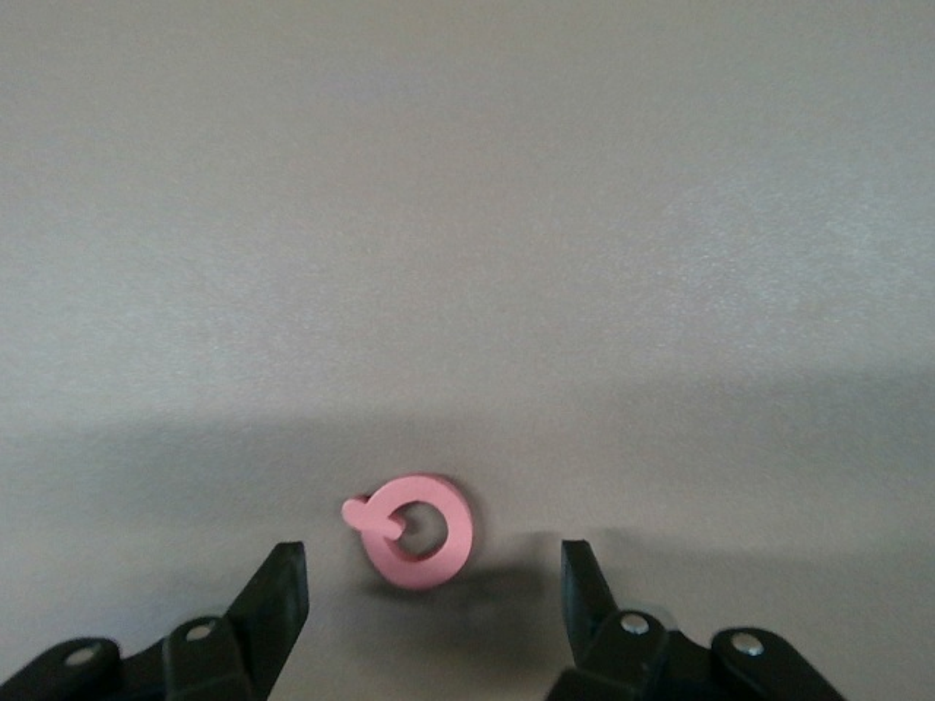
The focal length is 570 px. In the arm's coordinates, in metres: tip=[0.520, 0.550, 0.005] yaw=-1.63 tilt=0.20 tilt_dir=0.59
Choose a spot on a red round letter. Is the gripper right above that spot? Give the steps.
Red round letter: pixel (415, 530)
Spot straight below the gripper: (433, 558)
Error right in the image ≈ -0.007 m
Error up in the image ≈ 0.006 m
Image right, in the arm's axes = (cos(yaw), sin(yaw)) = (cos(-1.63), sin(-1.63)) = (-0.059, -0.998)
Image up, in the arm's axes = (-sin(yaw), cos(yaw)) = (0.998, -0.059)
Move = error right · image right + error up · image up = -0.007 · (-0.059, -0.998) + 0.006 · (0.998, -0.059) = (0.006, 0.007) m
Goal = tip + move = (0.520, 0.550) + (0.006, 0.007) = (0.526, 0.557) m
Length of the move = √(0.006² + 0.007²) = 0.009 m
Lined up (within 0.02 m)? 0.009 < 0.02, so yes
